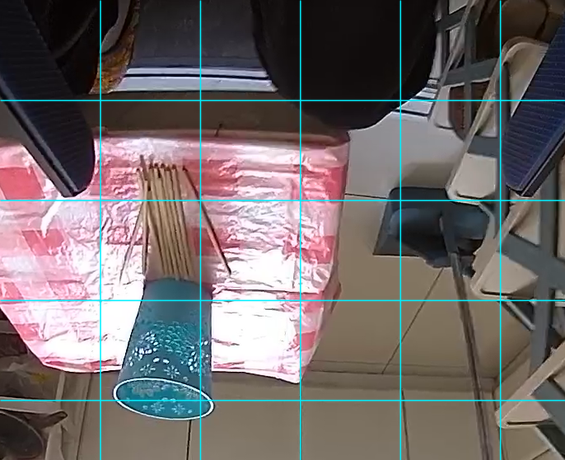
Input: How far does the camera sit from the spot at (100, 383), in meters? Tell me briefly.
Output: Looks like 1.573 meters.
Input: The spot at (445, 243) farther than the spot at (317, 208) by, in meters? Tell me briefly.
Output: About 0.548 meters further away.
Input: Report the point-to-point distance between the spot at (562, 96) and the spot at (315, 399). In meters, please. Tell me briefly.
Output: approx 1.586 meters
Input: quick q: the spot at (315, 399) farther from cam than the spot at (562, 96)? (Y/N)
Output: Y
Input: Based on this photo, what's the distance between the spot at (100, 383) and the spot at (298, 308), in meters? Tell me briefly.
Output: 1.289 meters
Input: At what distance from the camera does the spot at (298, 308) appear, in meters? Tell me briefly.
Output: Around 0.529 meters.
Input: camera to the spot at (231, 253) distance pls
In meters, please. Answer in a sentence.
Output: Its depth is about 0.474 meters.
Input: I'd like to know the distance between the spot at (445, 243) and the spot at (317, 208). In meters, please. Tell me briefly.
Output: ~0.624 meters
